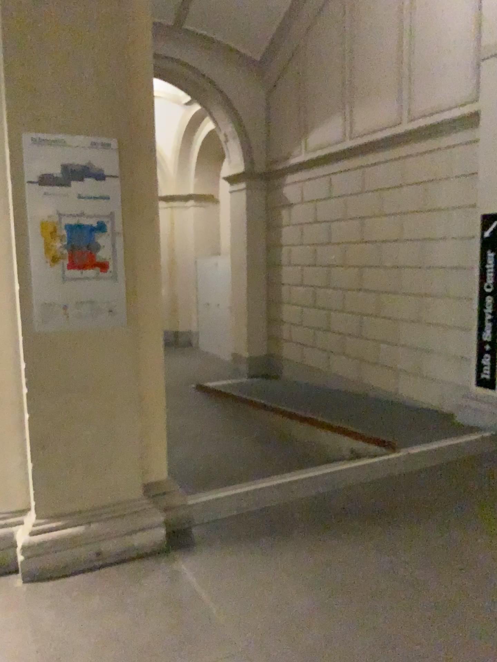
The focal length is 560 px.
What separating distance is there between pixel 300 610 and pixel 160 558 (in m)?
0.79

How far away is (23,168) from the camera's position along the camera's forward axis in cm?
250

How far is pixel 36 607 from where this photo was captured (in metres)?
2.44

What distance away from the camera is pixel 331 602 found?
8.00 ft

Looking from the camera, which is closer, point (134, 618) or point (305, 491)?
point (134, 618)

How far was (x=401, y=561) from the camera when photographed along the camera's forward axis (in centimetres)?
275

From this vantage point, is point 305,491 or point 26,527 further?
point 305,491

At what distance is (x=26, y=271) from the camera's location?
256 cm

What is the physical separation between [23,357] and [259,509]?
5.31ft

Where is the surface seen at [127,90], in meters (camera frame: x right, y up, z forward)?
(-0.62, 1.20, 2.80)

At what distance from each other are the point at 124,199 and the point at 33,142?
50 centimetres

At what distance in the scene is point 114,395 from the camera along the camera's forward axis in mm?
2842

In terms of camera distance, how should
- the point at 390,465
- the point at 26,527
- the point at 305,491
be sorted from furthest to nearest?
the point at 390,465
the point at 305,491
the point at 26,527

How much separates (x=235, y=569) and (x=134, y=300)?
144 cm

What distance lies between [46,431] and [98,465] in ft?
1.07

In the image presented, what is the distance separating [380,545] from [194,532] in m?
0.99

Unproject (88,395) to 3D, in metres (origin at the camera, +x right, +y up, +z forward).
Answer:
(-0.80, -0.33, 2.77)

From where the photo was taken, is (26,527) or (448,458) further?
(448,458)

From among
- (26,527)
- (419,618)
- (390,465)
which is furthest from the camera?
(390,465)

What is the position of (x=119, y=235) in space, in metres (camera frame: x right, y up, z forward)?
(-0.65, 0.47, 2.77)

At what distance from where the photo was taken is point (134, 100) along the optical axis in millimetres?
2836

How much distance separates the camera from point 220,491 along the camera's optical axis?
3381 mm

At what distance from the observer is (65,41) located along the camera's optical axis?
8.26 feet
